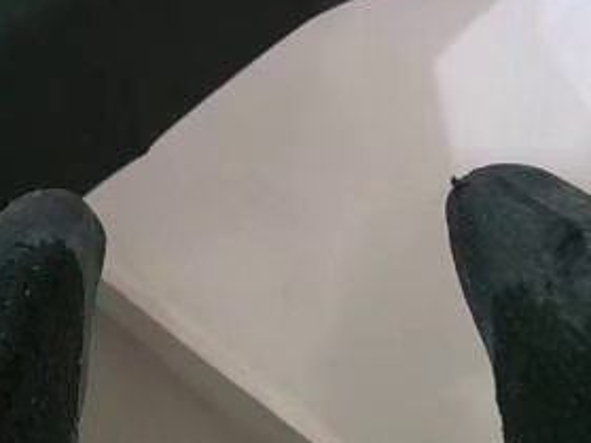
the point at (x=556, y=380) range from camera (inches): 3.1
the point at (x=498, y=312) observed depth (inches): 3.5
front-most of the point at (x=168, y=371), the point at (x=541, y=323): point at (x=541, y=323)
